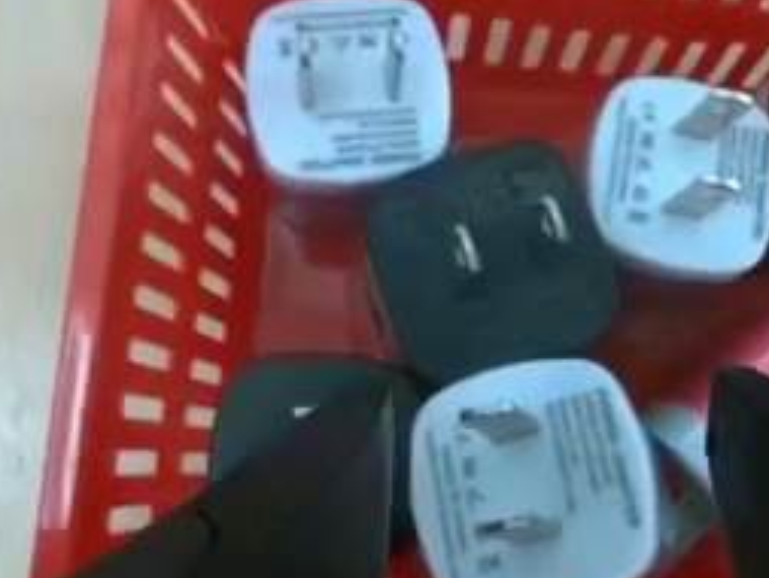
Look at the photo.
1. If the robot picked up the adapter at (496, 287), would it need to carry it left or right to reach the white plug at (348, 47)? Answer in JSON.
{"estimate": "left"}
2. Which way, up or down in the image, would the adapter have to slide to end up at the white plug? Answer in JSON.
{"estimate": "up"}
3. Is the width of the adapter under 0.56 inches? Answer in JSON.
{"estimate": false}
